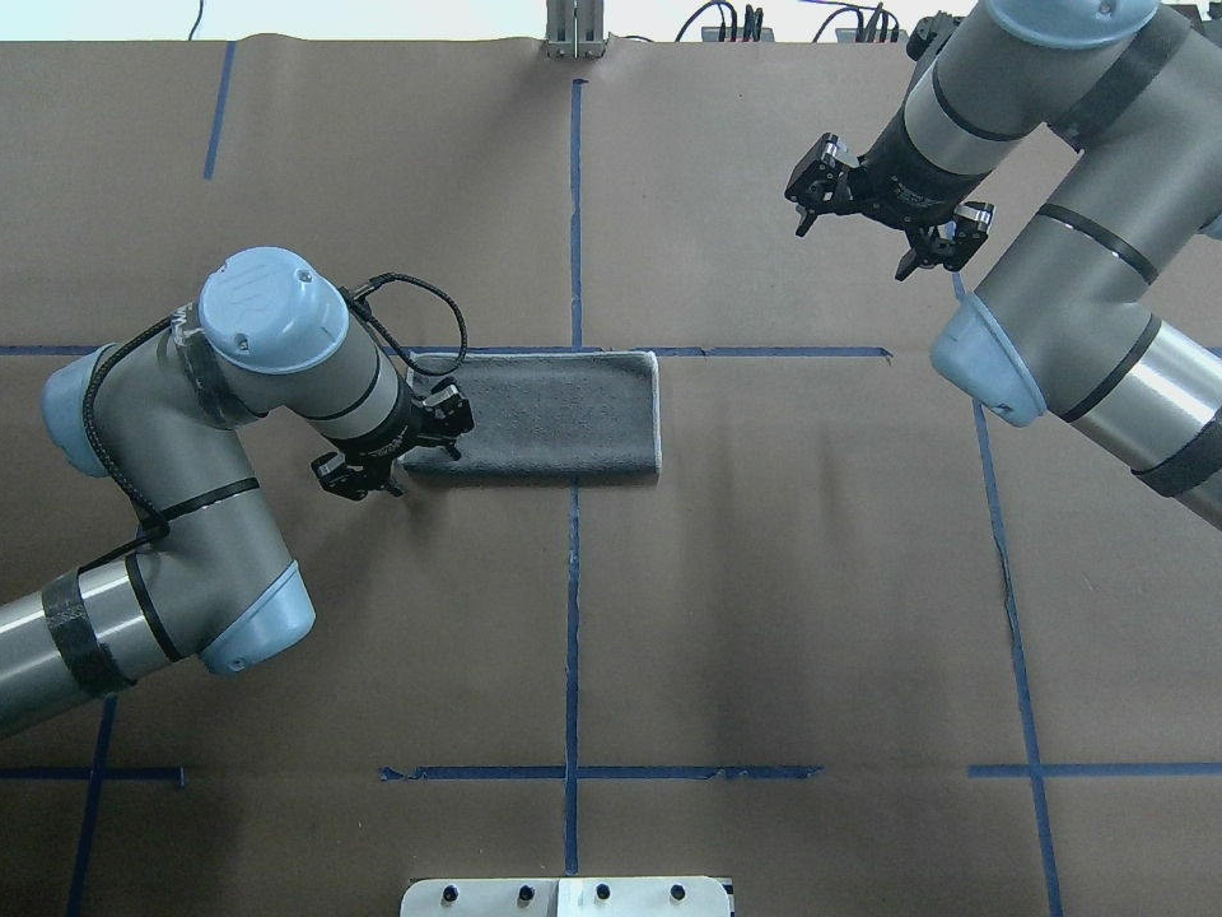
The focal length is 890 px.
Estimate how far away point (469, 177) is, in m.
0.97
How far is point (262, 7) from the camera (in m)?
1.19
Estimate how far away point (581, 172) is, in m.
0.97
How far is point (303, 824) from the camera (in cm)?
73.8
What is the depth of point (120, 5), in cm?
119.4
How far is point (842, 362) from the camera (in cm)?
89.8
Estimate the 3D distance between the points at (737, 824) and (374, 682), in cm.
33.3
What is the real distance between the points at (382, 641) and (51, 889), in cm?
31.8
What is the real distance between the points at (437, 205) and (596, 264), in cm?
18.7
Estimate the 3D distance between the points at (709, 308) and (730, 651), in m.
0.35
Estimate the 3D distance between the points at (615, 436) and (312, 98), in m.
0.54
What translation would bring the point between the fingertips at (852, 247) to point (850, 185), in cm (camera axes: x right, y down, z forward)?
-2.4, -2.8, -8.1
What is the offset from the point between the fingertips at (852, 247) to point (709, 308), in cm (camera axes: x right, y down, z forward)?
-10.0, 2.5, 16.1
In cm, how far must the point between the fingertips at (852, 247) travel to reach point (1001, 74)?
26.2
